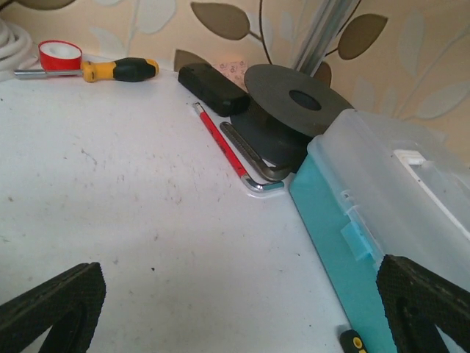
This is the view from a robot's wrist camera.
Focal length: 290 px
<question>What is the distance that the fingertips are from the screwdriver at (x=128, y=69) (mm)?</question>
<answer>400 mm</answer>
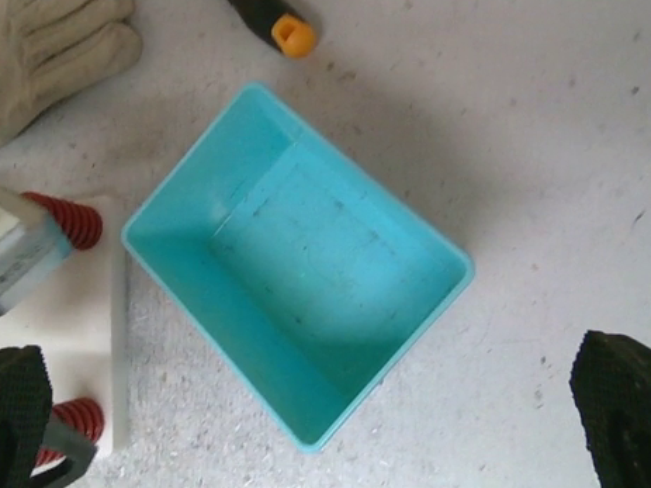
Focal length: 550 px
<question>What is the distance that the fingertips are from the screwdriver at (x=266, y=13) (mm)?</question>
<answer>275 mm</answer>
